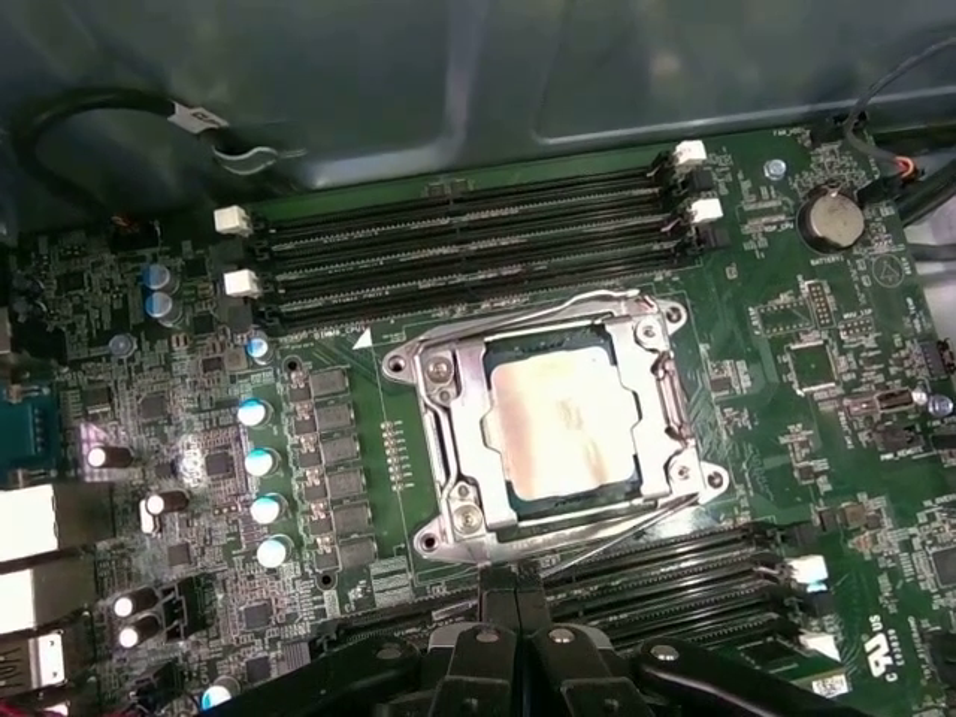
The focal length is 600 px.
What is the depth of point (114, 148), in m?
0.152
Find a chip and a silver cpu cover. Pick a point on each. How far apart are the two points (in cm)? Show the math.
Chip: pixel (330, 381), depth ≈ 18.0 cm
Silver cpu cover: pixel (578, 418), depth ≈ 18.3 cm
Offset across the image ≈ 7.7 cm
Depth offset = 18.3 - 18.0 = 0.3 cm
Straight-line distance = √(offset across the image² + depth offset²) = √(7.7² + 0.3²) = 7.7 cm
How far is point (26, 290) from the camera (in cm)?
17.7
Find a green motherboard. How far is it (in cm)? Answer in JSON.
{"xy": [811, 359], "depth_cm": 20.3}
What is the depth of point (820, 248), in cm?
20.8
